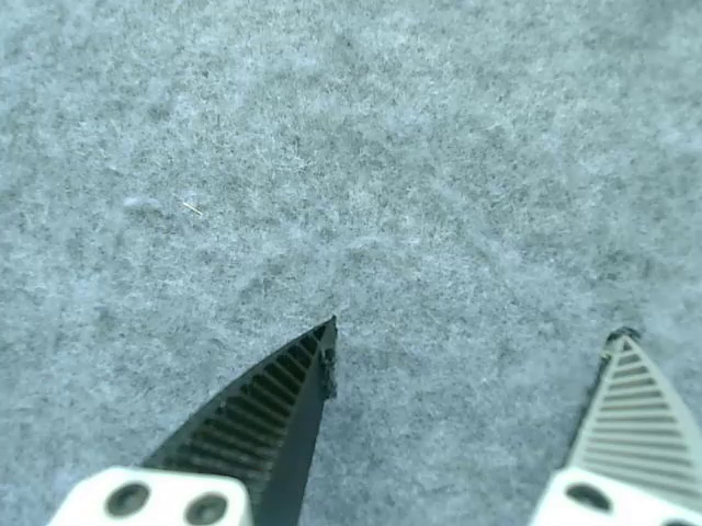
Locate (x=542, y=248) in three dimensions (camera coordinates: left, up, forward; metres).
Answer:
(-0.051, 0.004, 0.131)

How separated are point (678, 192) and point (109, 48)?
0.16m

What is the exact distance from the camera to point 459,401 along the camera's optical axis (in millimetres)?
131

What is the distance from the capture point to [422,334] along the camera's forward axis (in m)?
0.13

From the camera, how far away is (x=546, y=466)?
0.13m

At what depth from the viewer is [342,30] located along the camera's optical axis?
139mm

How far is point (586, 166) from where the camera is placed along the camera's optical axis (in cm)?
13.1

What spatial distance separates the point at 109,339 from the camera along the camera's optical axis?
142mm

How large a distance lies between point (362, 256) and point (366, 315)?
1.6 centimetres

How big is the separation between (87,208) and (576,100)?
0.14m

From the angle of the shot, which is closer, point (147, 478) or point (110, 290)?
point (147, 478)

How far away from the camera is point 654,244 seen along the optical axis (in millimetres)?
128

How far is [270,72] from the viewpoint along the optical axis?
141 mm

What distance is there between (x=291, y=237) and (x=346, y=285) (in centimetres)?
2.0

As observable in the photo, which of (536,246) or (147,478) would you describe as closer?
(147,478)

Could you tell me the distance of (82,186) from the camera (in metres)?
0.14

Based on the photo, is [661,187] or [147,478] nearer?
[147,478]

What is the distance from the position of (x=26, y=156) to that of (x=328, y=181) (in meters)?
0.09

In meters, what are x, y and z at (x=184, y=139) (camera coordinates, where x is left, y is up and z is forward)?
(0.047, 0.035, 0.143)

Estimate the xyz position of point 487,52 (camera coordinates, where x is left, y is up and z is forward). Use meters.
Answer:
(-0.037, 0.057, 0.135)
